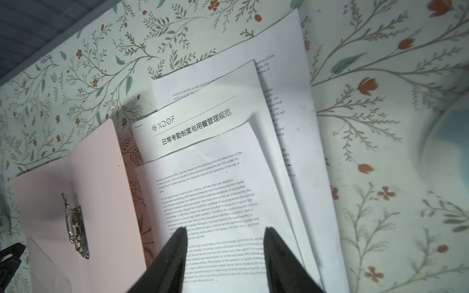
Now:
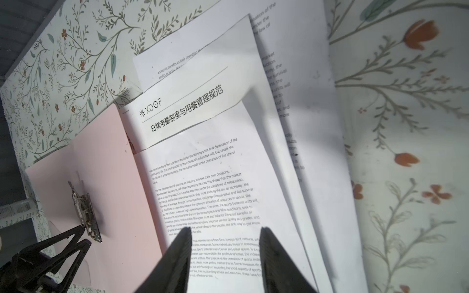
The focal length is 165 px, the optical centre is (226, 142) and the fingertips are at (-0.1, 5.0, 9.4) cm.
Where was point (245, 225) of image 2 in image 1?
[246, 227]
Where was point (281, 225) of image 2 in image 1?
[277, 223]
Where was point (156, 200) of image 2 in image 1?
[161, 209]
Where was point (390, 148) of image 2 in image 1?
[355, 161]
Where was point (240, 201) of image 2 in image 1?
[242, 205]
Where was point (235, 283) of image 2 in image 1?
[235, 284]
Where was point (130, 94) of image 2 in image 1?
[143, 111]
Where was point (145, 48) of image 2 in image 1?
[162, 74]
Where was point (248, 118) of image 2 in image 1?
[253, 136]
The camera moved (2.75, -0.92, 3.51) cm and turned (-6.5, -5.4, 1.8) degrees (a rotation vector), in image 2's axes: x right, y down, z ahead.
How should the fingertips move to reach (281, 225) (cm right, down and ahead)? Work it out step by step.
Match in image 1: (277, 223)
Lens distortion: small
Corrected for the turn = (277, 223) rotated by (6.5, 5.4, -1.8) degrees = (294, 201)
Shift in y = 201 - 225 = -24 px
Pixels from centre = 201 - 142 = 59 px
Depth = (focal length * move down - pixels from centre * move ahead) / shift = (165 * (-0.92) - 59 * 3.51) / (-24) = (-151.8 - 207.09) / (-24) = -358.89 / (-24) = 15.0 cm
Right of the camera ≈ 5.0 cm
Down from the camera ≈ 7.1 cm
Offset = (right, down, depth) - fingertips = (5.0, 7.1, 15.0) - (-0.1, 5.0, 9.4) = (5.1, 2.1, 5.6) cm
Between the fingers? no
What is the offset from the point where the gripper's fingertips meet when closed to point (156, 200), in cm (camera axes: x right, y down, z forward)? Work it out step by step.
Match in image 1: (161, 209)
Lens distortion: small
Corrected for the turn = (161, 209) rotated by (6.5, 5.4, -1.8) degrees = (182, 188)
Shift in x = 182 - 156 = 26 px
Pixels from centre = 182 - 226 = -44 px
Depth = (focal length * move right - pixels from centre * move ahead) / shift = (165 * 2.75 - (-44) * 3.51) / 26 = (453.75 - (-154.44)) / 26 = 608.19 / 26 = 23.4 cm
Right of the camera ≈ -9.9 cm
Down from the camera ≈ 7.7 cm
Offset = (right, down, depth) - fingertips = (-9.9, 7.7, 23.4) - (-0.1, 5.0, 9.4) = (-9.8, 2.7, 14.0) cm
Between the fingers? no
